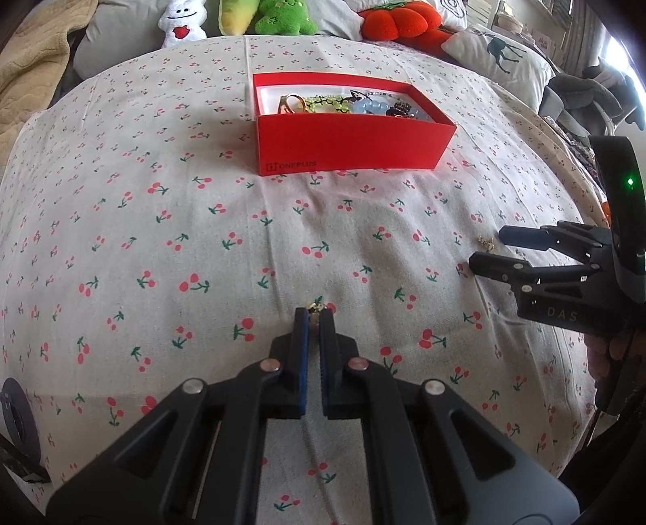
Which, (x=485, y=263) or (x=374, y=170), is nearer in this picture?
(x=485, y=263)

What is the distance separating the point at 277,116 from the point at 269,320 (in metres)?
0.128

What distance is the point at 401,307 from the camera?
0.135 m

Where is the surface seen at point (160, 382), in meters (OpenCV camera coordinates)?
(-0.077, 0.065, 0.097)

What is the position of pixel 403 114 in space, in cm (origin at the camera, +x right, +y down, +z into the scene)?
(8.3, -12.6, 18.9)

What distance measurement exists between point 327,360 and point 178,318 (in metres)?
0.088

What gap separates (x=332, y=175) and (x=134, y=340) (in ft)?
0.603

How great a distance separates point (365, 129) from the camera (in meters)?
0.170

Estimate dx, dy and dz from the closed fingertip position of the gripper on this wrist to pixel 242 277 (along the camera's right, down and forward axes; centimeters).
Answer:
(-3.9, -2.2, 0.6)

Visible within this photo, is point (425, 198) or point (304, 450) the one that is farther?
point (425, 198)

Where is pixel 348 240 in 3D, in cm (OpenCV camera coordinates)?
(2.4, -0.9, 16.1)

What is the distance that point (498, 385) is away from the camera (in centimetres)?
10.5

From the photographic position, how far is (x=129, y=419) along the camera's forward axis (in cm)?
8.1

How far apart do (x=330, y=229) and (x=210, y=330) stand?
98 mm

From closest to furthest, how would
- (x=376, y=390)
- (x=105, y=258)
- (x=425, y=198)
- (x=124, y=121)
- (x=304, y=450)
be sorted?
(x=376, y=390), (x=304, y=450), (x=105, y=258), (x=425, y=198), (x=124, y=121)

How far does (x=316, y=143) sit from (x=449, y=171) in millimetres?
148

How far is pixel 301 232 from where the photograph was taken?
0.160m

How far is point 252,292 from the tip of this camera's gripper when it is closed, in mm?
35

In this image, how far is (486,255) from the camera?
0.483ft

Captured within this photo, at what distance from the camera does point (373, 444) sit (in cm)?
4.4

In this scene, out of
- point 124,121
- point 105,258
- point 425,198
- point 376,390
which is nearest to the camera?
point 376,390

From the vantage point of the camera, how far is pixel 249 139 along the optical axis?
209 millimetres

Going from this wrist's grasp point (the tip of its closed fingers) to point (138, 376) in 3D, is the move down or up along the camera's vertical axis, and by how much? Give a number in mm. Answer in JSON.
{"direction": "down", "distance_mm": 30}

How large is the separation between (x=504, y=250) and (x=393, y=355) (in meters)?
0.149

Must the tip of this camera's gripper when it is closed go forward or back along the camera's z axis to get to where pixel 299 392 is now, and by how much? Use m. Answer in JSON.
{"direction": "back", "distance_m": 0.065}

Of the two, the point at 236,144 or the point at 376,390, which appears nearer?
the point at 376,390

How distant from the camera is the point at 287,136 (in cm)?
16.2
